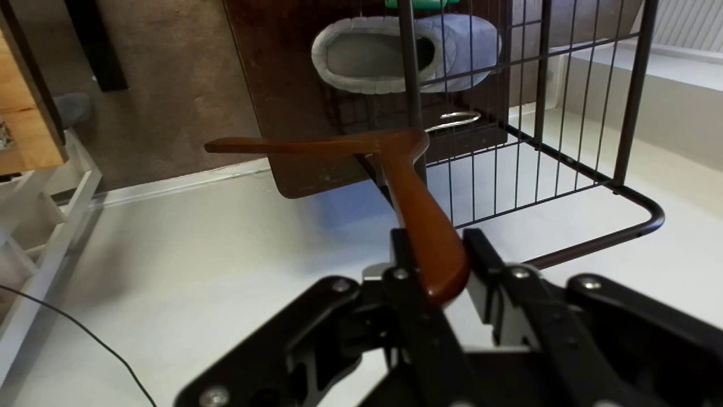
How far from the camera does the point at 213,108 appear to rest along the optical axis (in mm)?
1411

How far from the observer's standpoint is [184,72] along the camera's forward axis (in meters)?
1.34

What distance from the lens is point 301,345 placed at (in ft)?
0.32

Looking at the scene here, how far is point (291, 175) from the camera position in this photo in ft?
2.52

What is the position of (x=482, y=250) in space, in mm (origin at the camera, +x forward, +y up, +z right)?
(147, -16, 42)

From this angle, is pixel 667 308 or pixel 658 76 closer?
pixel 667 308

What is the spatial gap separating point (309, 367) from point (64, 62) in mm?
1505

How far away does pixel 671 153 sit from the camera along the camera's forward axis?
141.9 cm

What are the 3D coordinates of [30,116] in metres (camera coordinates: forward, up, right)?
(0.660, 0.144, -0.532)

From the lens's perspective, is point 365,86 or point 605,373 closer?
point 605,373

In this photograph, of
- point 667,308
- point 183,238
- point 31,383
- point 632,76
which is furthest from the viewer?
point 183,238

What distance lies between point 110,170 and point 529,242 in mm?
1353

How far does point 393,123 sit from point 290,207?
1.882 ft

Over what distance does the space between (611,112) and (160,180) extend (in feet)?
5.52

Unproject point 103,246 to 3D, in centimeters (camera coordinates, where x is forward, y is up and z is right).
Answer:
(118.9, -11.5, -74.9)

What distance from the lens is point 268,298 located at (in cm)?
92.4

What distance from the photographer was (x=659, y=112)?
1451mm

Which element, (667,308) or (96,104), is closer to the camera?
(667,308)

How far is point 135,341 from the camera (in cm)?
86.1

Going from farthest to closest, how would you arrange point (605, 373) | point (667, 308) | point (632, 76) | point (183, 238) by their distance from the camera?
point (183, 238) > point (632, 76) > point (667, 308) > point (605, 373)

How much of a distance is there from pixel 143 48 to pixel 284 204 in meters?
0.65

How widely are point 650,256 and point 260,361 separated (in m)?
1.13

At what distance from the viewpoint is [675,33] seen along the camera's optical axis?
1.62 metres
